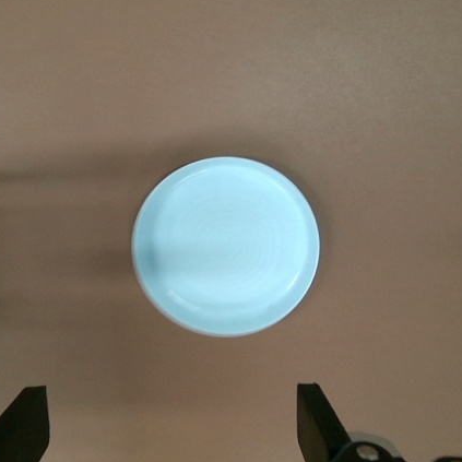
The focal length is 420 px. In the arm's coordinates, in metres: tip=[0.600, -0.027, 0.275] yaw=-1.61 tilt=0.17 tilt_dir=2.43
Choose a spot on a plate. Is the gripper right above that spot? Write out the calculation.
Plate: pixel (225, 234)
Going straight down, the gripper lands at: (216, 229)
Offset right in the image ≈ 0.009 m
Offset up in the image ≈ -0.005 m
Image right, in the arm's axes = (cos(yaw), sin(yaw)) = (cos(-1.61), sin(-1.61)) = (-0.039, -0.999)
Image up, in the arm's axes = (-sin(yaw), cos(yaw)) = (0.999, -0.039)
Move = offset right × image right + offset up × image up = 0.009 × (-0.039, -0.999) + (-0.005) × (0.999, -0.039) = (-0.005, -0.009) m
Goal = tip + move = (0.600, -0.027) + (-0.005, -0.009) = (0.595, -0.036) m
Distance to move = √((-0.005)² + (-0.009)²) = 0.010 m
Lined up (within 0.02 m)? 0.010 < 0.02, so yes
